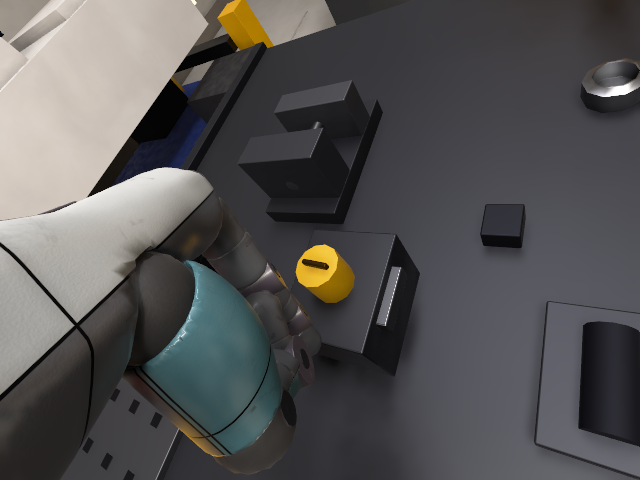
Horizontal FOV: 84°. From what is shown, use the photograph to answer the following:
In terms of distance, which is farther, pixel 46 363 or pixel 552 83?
pixel 552 83

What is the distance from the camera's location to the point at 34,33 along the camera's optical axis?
5.639 feet

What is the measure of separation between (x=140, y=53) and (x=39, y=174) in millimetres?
788

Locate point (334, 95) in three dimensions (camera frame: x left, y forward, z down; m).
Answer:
(-0.020, 0.503, -0.204)

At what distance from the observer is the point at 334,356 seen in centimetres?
38.3

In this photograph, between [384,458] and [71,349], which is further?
[384,458]

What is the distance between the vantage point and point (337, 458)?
1.164 feet

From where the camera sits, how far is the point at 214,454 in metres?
0.108

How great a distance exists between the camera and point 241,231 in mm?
166

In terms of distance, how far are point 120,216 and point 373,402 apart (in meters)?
0.340

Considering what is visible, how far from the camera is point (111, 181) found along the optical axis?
10.355ft

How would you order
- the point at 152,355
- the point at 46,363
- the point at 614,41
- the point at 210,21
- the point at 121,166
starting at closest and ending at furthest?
the point at 46,363 < the point at 152,355 < the point at 614,41 < the point at 121,166 < the point at 210,21

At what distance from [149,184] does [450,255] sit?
35.8 cm

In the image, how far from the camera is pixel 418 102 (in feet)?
1.847

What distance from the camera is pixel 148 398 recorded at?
95 millimetres

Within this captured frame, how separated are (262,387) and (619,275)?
358 mm

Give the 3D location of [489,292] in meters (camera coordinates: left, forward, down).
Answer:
(-0.174, 0.366, 0.054)

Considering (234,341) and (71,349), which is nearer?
(71,349)

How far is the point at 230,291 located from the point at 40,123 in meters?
1.862

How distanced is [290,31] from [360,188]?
3068 millimetres

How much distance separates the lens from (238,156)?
0.740 meters

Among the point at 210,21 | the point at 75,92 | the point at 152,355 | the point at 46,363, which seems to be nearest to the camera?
the point at 46,363

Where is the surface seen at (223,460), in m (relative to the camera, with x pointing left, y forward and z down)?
(0.030, 0.112, 0.069)
